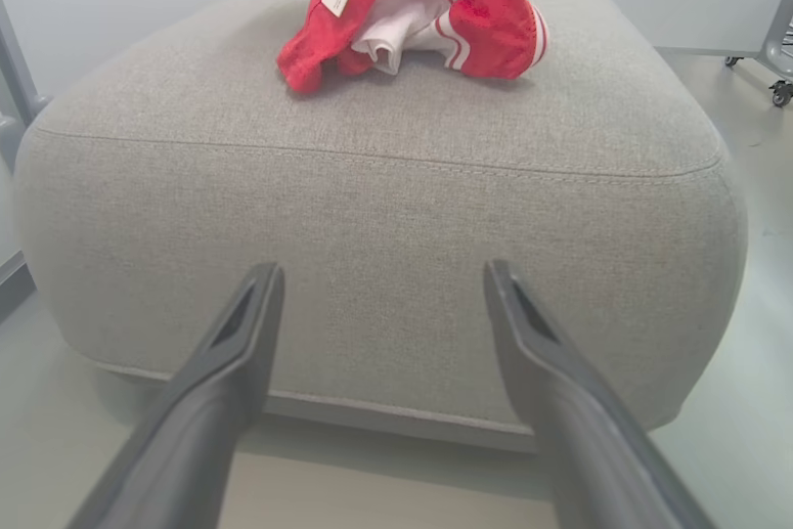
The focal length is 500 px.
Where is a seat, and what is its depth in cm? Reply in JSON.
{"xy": [370, 209], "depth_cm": 31.5}
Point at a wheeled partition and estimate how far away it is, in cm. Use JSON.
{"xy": [781, 85], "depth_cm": 121.2}
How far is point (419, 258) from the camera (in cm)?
32.0
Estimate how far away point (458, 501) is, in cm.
47.1
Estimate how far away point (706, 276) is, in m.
0.31
